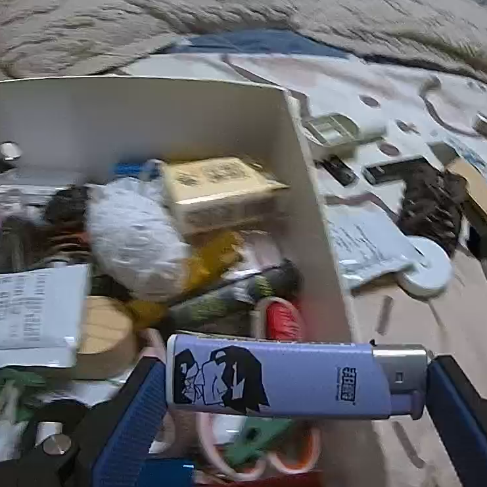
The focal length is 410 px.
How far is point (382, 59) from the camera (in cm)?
53.4
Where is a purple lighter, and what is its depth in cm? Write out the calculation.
Position in the image: (291, 381)
Edges: (293, 419), (297, 342)
Size in the image = √((297 − 293)² + (419 − 342)²) = 77 px
Physical size ≈ 2.2 cm
Distance = focal length × physical size ÷ size in the image = 410 × 2.2 ÷ 77 = 11.7 cm
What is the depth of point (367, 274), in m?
0.306
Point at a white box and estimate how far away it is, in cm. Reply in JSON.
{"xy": [317, 227], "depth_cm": 21.0}
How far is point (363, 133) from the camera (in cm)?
41.6
